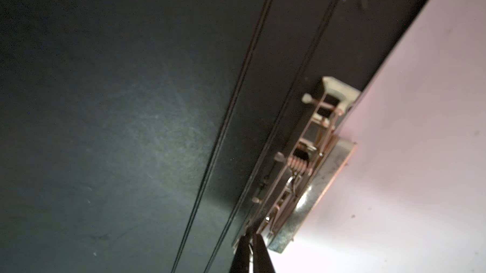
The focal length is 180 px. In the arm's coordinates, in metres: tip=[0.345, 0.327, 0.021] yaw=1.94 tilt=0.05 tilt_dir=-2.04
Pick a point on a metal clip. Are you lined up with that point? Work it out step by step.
Metal clip: pixel (302, 171)
Where the gripper would land: (248, 232)
Error right in the image ~ 0.024 m
Error up in the image ~ 0.040 m
Image right, in the arm's axes = (cos(yaw), sin(yaw)) = (cos(1.94), sin(1.94)) = (-0.361, 0.933)
Image up, in the arm's axes = (-sin(yaw), cos(yaw)) = (-0.933, -0.361)
Move = error right * image right + error up * image up = 0.024 * (-0.361, 0.933) + 0.040 * (-0.933, -0.361) = (-0.046, 0.008) m
New position = tip + move = (0.345, 0.327) + (-0.046, 0.008) = (0.299, 0.335) m
Length of the move = sqrt((-0.046)**2 + 0.008**2) = 0.047 m
Lined up (within 0.02 m)? 0.047 >= 0.02, so no
